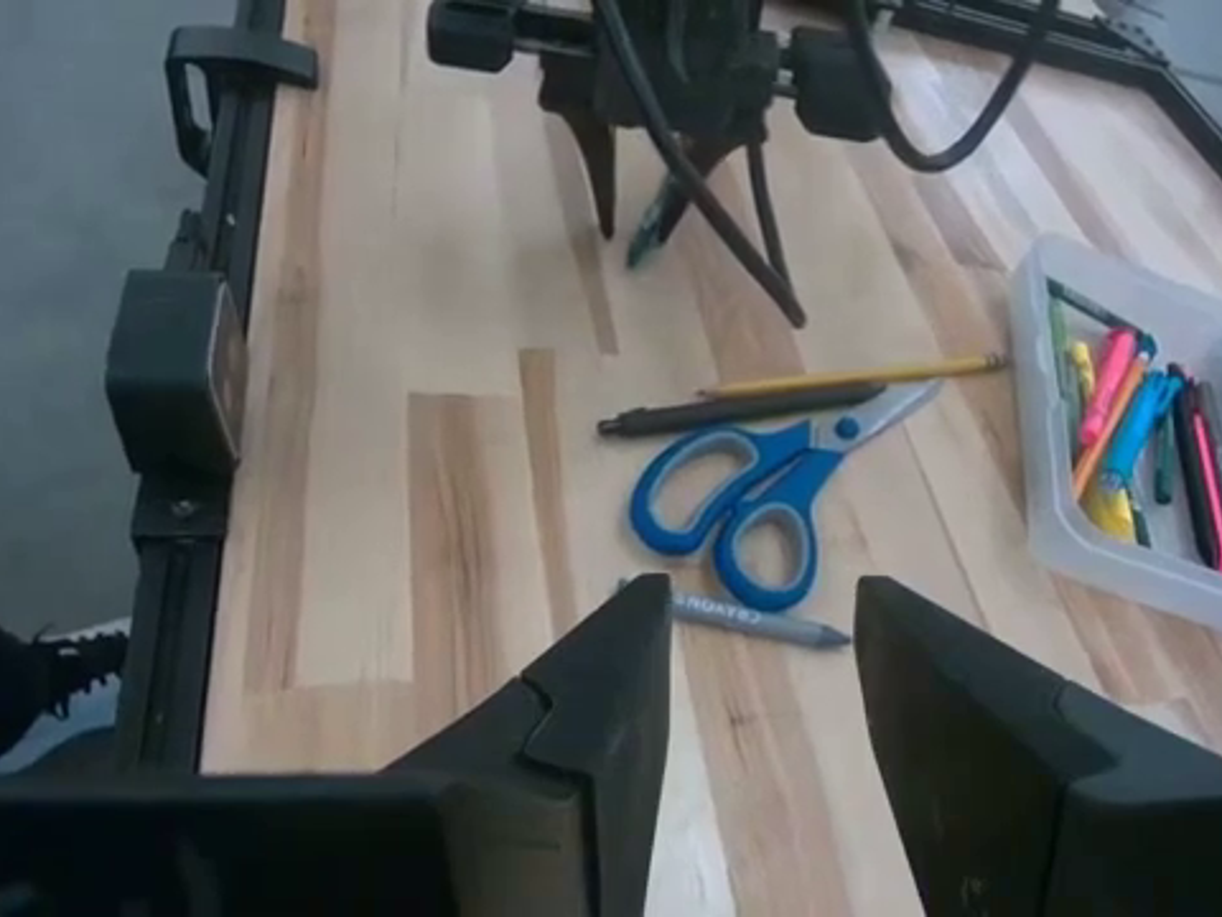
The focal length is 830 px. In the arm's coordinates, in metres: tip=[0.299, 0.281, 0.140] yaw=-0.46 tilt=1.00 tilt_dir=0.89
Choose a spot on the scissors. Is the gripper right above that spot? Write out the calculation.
Scissors: pixel (790, 457)
Spot straight below the gripper: (542, 835)
Error right in the image ≈ 0.087 m
Error up in the image ≈ 0.149 m
Image right, in the arm's axes = (cos(yaw), sin(yaw)) = (cos(-0.46), sin(-0.46)) = (0.896, -0.444)
Image up, in the arm's axes = (-sin(yaw), cos(yaw)) = (0.444, 0.896)
Move = error right * image right + error up * image up = 0.087 * (0.896, -0.444) + 0.149 * (0.444, 0.896) = (0.144, 0.095) m
New position = tip + move = (0.299, 0.281) + (0.144, 0.095) = (0.443, 0.376) m
Distance to move = sqrt(0.144^2 + 0.095^2) = 0.173 m
Lined up (within 0.02 m)? 0.173 >= 0.02, so no
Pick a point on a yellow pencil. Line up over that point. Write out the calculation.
Yellow pencil: pixel (971, 365)
Spot straight below the gripper: (542, 835)
Error right in the image ≈ 0.199 m
Error up in the image ≈ 0.237 m
Image right, in the arm's axes = (cos(yaw), sin(yaw)) = (cos(-0.46), sin(-0.46)) = (0.896, -0.444)
Image up, in the arm's axes = (-sin(yaw), cos(yaw)) = (0.444, 0.896)
Move = error right * image right + error up * image up = 0.199 * (0.896, -0.444) + 0.237 * (0.444, 0.896) = (0.284, 0.124) m
New position = tip + move = (0.299, 0.281) + (0.284, 0.124) = (0.583, 0.405) m
Distance to move = sqrt(0.284^2 + 0.124^2) = 0.310 m
Already lined up (within 0.02 m)? 0.310 >= 0.02, so no
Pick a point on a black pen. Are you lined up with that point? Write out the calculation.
Black pen: pixel (642, 421)
Spot straight below the gripper: (542, 835)
Error right in the image ≈ 0.025 m
Error up in the image ≈ 0.154 m
Image right, in the arm's axes = (cos(yaw), sin(yaw)) = (cos(-0.46), sin(-0.46)) = (0.896, -0.444)
Image up, in the arm's axes = (-sin(yaw), cos(yaw)) = (0.444, 0.896)
Move = error right * image right + error up * image up = 0.025 * (0.896, -0.444) + 0.154 * (0.444, 0.896) = (0.091, 0.127) m
New position = tip + move = (0.299, 0.281) + (0.091, 0.127) = (0.390, 0.408) m
Distance to move = sqrt(0.091^2 + 0.127^2) = 0.156 m
Lined up (within 0.02 m)? 0.156 >= 0.02, so no
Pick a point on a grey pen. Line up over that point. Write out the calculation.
Grey pen: pixel (698, 610)
Spot straight below the gripper: (542, 835)
Error right in the image ≈ 0.047 m
Error up in the image ≈ 0.076 m
Image right, in the arm's axes = (cos(yaw), sin(yaw)) = (cos(-0.46), sin(-0.46)) = (0.896, -0.444)
Image up, in the arm's axes = (-sin(yaw), cos(yaw)) = (0.444, 0.896)
Move = error right * image right + error up * image up = 0.047 * (0.896, -0.444) + 0.076 * (0.444, 0.896) = (0.076, 0.047) m
New position = tip + move = (0.299, 0.281) + (0.076, 0.047) = (0.375, 0.328) m
Distance to move = sqrt(0.076^2 + 0.047^2) = 0.089 m
Already lined up (within 0.02 m)? 0.089 >= 0.02, so no
